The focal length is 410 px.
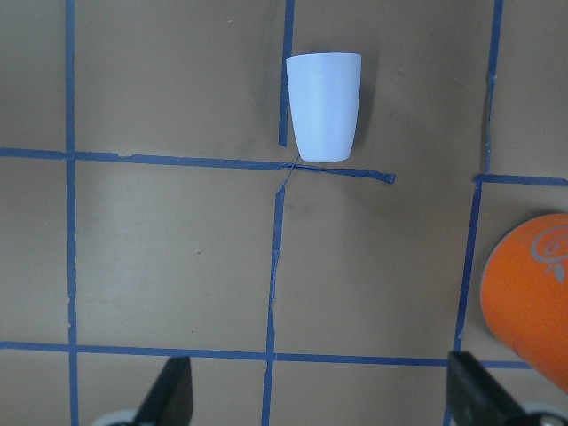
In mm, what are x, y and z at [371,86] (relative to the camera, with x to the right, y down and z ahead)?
(99, -147, 473)

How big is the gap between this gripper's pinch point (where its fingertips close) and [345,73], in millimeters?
318

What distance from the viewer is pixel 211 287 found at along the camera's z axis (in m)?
0.500

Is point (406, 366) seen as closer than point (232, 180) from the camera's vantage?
No

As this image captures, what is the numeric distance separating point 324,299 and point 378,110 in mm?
234

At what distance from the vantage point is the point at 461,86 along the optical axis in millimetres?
474

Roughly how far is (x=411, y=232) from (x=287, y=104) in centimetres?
21.1

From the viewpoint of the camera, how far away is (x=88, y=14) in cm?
45.2

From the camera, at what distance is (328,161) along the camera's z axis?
43.1 cm

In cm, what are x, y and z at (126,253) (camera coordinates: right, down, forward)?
(-18.9, 4.6, 49.1)

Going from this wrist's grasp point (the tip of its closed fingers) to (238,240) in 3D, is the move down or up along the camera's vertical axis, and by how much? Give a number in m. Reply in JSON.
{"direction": "up", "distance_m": 0.026}

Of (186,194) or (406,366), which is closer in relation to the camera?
(186,194)

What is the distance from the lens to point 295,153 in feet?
1.579

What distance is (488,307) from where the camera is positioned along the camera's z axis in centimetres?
47.6

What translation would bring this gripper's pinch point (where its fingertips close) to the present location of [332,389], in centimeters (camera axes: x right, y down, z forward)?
(4.8, 16.4, 36.3)

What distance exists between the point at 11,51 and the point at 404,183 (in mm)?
469

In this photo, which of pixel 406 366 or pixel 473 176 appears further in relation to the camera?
pixel 406 366

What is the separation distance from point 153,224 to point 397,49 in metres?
0.347

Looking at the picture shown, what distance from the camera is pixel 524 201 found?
495mm

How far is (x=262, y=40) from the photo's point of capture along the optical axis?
0.462 metres

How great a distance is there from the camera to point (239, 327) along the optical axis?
1.668 feet

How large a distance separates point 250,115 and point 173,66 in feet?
0.333

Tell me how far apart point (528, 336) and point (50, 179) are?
0.540 meters

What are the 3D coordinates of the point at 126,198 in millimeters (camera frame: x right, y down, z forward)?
(-186, -19, 482)

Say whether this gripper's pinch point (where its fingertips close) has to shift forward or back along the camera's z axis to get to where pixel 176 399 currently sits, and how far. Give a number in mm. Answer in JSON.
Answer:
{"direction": "back", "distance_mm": 34}
